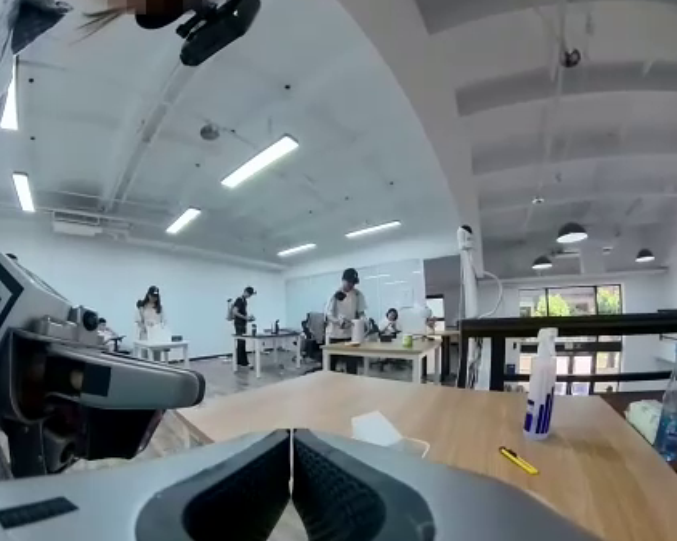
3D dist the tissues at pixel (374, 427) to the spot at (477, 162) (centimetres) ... 468
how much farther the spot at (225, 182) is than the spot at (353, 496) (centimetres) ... 279
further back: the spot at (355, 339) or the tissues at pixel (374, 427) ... spot at (355, 339)
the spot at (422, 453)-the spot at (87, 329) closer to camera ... spot at (87, 329)
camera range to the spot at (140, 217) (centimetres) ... 397
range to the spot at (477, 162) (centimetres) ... 387
